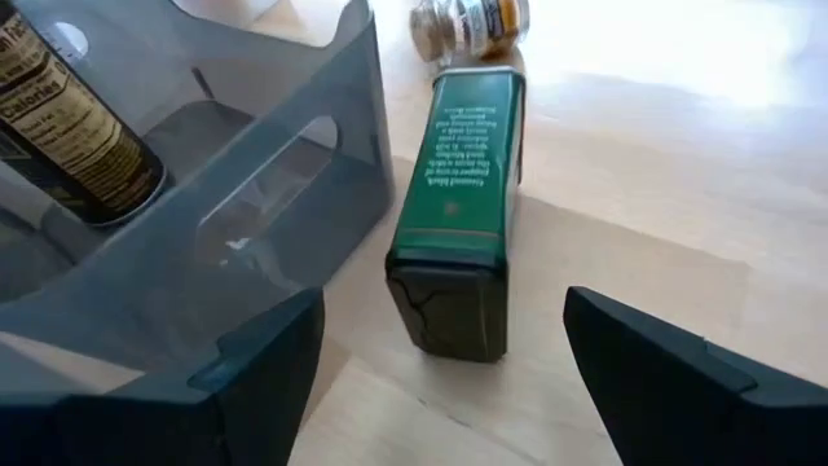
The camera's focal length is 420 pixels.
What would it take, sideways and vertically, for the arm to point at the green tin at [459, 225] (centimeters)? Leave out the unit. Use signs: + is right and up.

[0.2, 2.0]

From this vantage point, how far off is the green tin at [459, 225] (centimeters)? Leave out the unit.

10.6

